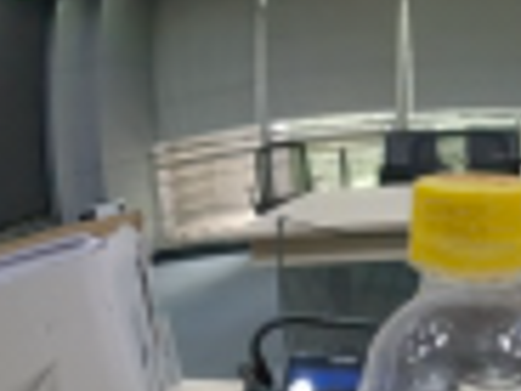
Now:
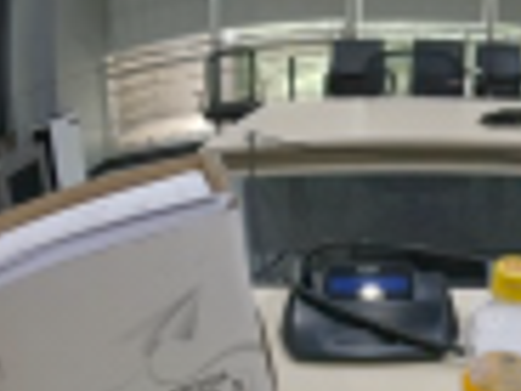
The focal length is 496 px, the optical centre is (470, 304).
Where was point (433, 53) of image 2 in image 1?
[486, 141]
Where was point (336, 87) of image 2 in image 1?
[387, 178]
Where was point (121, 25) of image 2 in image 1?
[170, 114]
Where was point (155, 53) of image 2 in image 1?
[208, 144]
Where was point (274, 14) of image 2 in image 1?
[324, 105]
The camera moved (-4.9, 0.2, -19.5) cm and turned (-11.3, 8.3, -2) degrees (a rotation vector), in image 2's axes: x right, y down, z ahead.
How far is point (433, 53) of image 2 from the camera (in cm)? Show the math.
Same point in image 1: (486, 141)
Lens distortion: too large to triangulate
Depth by eye ~ 398.4 cm
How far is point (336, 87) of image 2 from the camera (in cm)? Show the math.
Same point in image 1: (387, 178)
Lens distortion: too large to triangulate
Depth by eye ~ 393.7 cm
